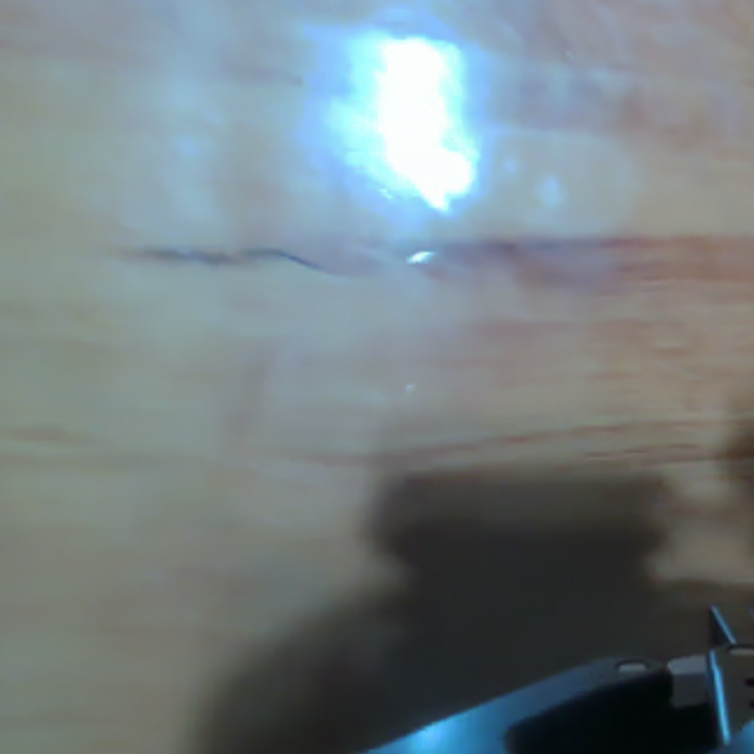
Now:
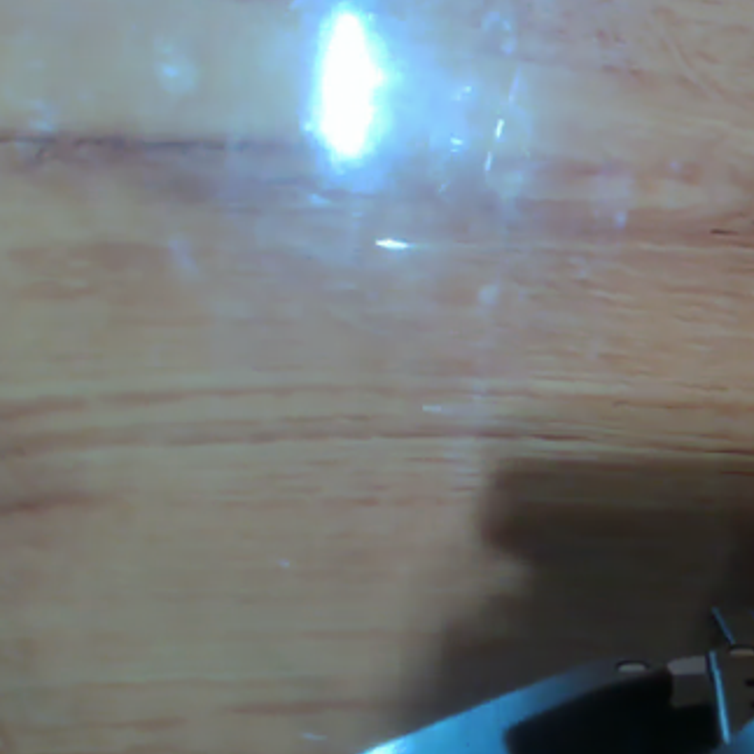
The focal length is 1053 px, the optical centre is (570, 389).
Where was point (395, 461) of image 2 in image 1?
[710, 478]
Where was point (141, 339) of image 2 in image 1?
[521, 395]
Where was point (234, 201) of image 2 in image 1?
[589, 285]
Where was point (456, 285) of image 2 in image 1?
out of view
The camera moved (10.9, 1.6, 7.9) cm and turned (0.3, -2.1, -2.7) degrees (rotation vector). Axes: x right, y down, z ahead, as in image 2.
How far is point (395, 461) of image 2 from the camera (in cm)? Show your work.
Same point in image 1: (710, 478)
Lens distortion: small
Corrected for the turn = (710, 478) rotated by (-0.3, 2.1, 2.7) degrees = (745, 492)
Parallax in x = 745 - 395 = 350 px
Pixels from centre = 745 - 570 = 175 px
Depth = (focal length · move right - pixels from centre · move ahead) / parallax = (1053 · 10.9 - 175 · 7.9) / 350 = (11477.7 - 1382.5) / 350 = 10095.2 / 350 = 28.8 cm
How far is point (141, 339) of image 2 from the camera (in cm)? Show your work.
Same point in image 1: (521, 395)
Lens distortion: small
Corrected for the turn = (521, 395) rotated by (-0.3, 2.1, 2.7) degrees = (559, 399)
Parallax in x = 559 - 141 = 418 px
Pixels from centre = 559 - 570 = -11 px
Depth = (focal length · move right - pixels from centre · move ahead) / parallax = (1053 · 10.9 - (-11) · 7.9) / 418 = (11477.7 - (-86.9)) / 418 = 11564.6 / 418 = 27.7 cm
